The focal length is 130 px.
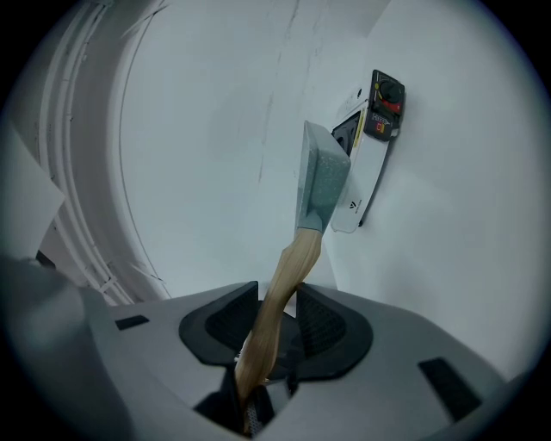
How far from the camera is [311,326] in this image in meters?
0.081

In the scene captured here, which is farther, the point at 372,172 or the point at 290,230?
the point at 290,230

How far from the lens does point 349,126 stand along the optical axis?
245 mm

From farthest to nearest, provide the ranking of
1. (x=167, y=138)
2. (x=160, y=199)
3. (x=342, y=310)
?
(x=160, y=199) → (x=167, y=138) → (x=342, y=310)

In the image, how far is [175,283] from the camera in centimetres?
110.2

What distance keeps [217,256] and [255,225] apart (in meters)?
0.367

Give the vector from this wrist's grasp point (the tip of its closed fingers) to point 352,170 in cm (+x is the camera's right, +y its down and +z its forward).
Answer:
(15.3, -14.7, 11.1)

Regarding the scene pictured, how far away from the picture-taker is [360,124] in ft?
0.611

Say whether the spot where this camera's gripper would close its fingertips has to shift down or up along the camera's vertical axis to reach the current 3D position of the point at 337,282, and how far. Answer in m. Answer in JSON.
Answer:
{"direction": "down", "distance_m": 0.125}

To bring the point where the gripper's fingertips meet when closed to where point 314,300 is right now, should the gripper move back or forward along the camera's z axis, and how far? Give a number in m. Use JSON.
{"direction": "back", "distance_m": 0.028}

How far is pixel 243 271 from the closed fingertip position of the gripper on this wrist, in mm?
772

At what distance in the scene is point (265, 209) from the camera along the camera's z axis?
1.902 feet

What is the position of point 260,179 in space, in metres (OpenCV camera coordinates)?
(-0.064, -0.169, 0.523)

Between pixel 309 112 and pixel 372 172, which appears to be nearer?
pixel 372 172

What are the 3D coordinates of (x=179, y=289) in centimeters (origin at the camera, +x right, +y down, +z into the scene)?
(-106.4, 76.8, 114.5)

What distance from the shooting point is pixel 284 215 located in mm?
581

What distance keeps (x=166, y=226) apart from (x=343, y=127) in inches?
42.39

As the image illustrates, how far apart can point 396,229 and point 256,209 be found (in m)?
0.510

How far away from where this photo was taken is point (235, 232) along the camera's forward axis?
2.172 feet

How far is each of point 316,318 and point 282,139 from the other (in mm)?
520

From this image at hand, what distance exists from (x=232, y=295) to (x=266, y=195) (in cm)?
49.7

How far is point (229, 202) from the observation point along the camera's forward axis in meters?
0.590

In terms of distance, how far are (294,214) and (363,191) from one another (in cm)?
35.9

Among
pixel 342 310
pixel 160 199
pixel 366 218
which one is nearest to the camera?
pixel 342 310

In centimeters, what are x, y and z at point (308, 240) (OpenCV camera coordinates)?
(2.7, 1.7, 10.5)

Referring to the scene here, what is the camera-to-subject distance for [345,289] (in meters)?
0.284
